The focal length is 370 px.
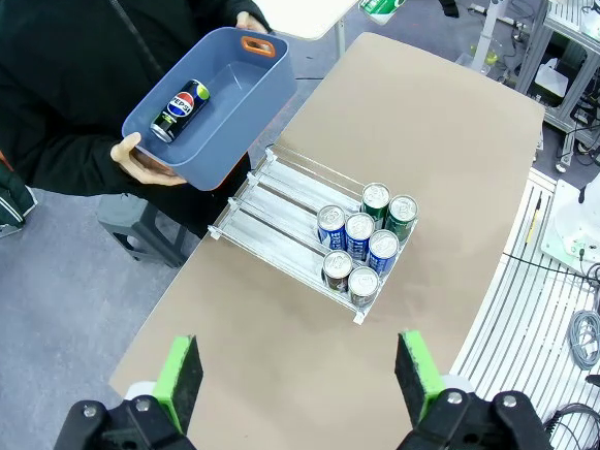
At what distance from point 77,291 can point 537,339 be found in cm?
206.5

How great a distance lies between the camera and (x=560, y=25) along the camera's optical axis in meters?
1.21

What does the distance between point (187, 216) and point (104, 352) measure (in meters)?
1.10

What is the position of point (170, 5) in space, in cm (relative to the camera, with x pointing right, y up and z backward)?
(-25.4, 43.2, -61.1)

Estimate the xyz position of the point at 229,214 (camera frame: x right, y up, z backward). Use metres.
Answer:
(-0.157, 0.024, -0.819)

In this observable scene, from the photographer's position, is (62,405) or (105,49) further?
(62,405)

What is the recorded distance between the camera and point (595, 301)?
0.76 meters

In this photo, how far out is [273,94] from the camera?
60.0cm

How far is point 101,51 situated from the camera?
54.2 cm

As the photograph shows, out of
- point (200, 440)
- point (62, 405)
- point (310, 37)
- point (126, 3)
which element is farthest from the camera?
point (62, 405)

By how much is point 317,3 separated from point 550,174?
60.34 inches

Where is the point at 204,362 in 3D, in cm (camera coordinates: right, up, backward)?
(-19.4, -28.2, -70.8)

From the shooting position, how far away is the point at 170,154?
0.65m

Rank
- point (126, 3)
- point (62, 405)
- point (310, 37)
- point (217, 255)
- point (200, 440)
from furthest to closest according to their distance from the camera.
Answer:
point (62, 405)
point (310, 37)
point (217, 255)
point (200, 440)
point (126, 3)

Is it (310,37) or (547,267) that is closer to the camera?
(547,267)

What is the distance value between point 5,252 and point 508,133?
2.76m

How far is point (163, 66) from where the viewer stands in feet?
2.15

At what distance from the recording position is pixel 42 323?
1.70 meters

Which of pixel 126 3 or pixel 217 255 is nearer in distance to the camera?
pixel 126 3

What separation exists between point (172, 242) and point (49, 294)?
873mm

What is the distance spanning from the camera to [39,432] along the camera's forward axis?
56.50 inches

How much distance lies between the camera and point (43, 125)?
56.1 cm

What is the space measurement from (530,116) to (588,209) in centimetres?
30.4
